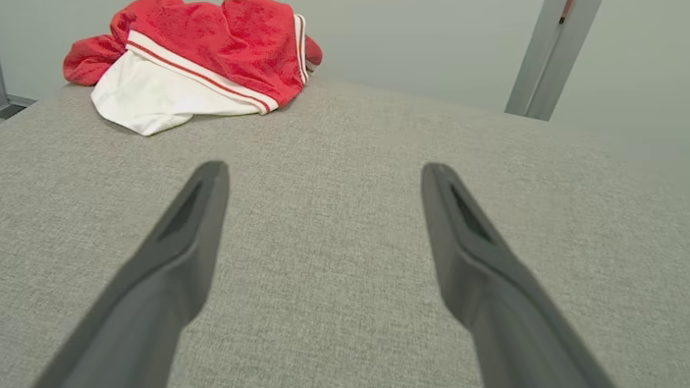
Which one's nearer, the spot at pixel (127,311) or the spot at pixel (465,30)? Format: JSON
Answer:
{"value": "spot at pixel (127,311)"}
Which one's nearer, the spot at pixel (438,149) or the spot at pixel (0,282)? Format: JSON
Answer:
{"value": "spot at pixel (0,282)"}
Which one's nearer, the spot at pixel (354,194) or the spot at pixel (584,144)? Format: JSON
Answer:
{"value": "spot at pixel (354,194)"}
Tell me the distance from the viewpoint to the spot at pixel (173,230). (in cm) Round it. Format: JSON
Answer:
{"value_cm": 8}
What's the spatial distance between the spot at pixel (173,230) and the spot at pixel (465,30) (cm)? Round it. Format: JSON
Answer:
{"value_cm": 74}
Based on this photo, what's the distance between the spot at pixel (354,194) and the spot at pixel (438,149) (cm)? Round it. Format: JSON
Answer:
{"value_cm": 10}
